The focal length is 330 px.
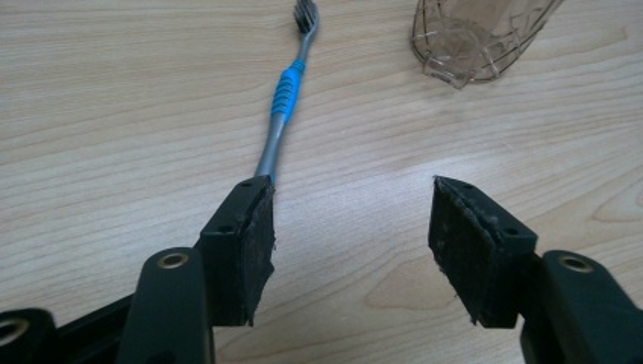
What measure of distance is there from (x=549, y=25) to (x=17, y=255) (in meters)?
0.355

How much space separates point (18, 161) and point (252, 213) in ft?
0.452

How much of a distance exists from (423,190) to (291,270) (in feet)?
0.251

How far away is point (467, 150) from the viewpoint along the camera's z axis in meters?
0.180

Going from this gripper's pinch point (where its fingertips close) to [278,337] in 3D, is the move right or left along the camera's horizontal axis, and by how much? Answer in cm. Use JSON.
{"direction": "left", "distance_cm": 2.6}

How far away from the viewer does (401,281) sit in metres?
0.140

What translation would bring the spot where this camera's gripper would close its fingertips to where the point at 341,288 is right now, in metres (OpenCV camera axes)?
(-0.001, 0.036, 0.022)

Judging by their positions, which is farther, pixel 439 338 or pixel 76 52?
pixel 76 52

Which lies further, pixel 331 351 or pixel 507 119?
pixel 507 119

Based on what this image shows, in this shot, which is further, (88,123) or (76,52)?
(76,52)

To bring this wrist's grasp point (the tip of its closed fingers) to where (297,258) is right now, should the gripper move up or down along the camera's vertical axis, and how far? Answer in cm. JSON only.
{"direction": "down", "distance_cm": 2.5}

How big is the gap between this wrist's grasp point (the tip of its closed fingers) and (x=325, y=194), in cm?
4.4

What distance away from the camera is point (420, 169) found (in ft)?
0.559

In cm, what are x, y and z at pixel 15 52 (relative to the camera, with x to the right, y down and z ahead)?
(-16.9, -7.2, 18.1)

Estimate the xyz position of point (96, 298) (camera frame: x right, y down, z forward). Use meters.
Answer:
(-0.086, 0.044, 0.124)

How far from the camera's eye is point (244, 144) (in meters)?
0.166

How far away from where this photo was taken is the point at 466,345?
13.0 centimetres

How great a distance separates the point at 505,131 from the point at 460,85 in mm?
37

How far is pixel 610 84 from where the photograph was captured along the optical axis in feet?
0.733

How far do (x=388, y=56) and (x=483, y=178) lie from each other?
0.322 ft

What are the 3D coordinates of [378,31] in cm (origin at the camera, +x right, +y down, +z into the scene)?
(3.9, -10.4, 22.6)

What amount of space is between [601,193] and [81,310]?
0.819 ft

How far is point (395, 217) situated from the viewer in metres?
0.155

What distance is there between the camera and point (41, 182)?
0.474 feet

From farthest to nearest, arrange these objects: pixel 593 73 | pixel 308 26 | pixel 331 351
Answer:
pixel 593 73 → pixel 308 26 → pixel 331 351

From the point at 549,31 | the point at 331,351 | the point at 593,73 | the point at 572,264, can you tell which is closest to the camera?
the point at 572,264

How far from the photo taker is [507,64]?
7.87 inches
